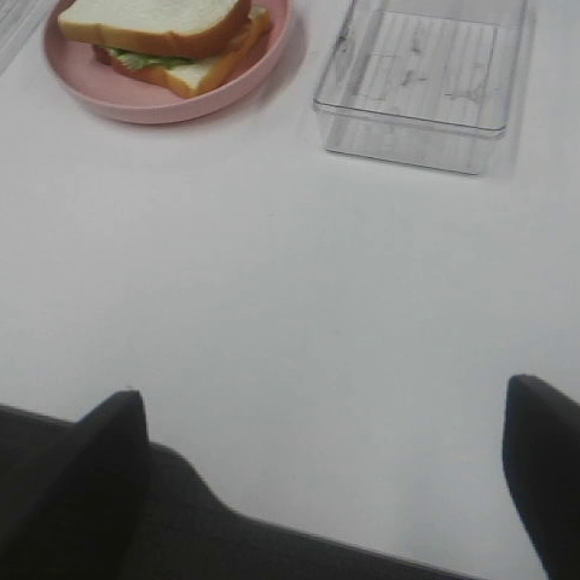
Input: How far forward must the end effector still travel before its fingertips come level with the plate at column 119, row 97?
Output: 40.6 cm
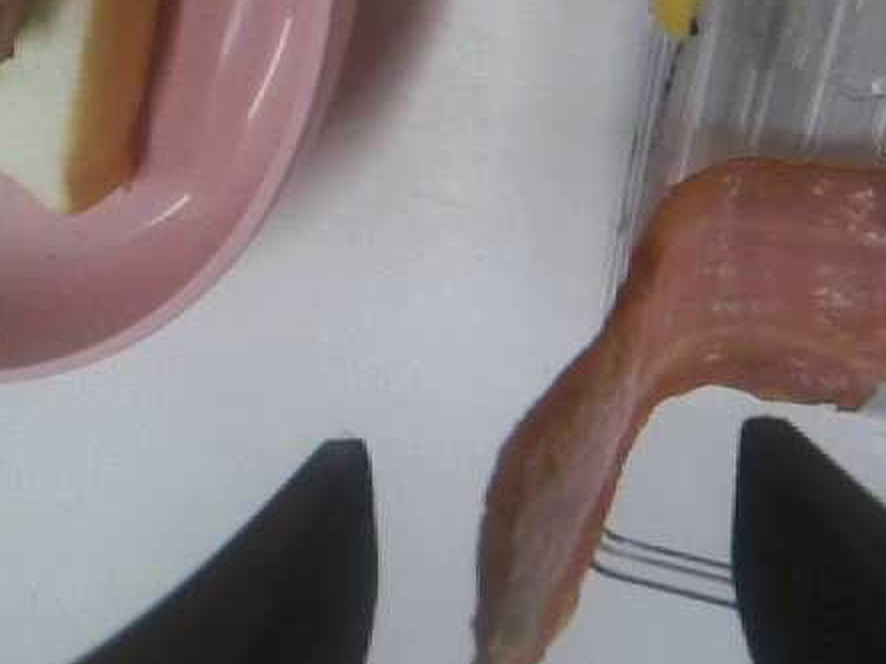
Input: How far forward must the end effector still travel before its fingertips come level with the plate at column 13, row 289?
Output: 9.2 cm
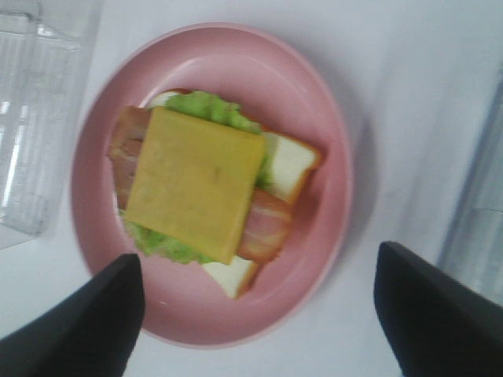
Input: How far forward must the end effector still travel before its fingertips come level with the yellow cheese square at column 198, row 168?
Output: 12.4 cm
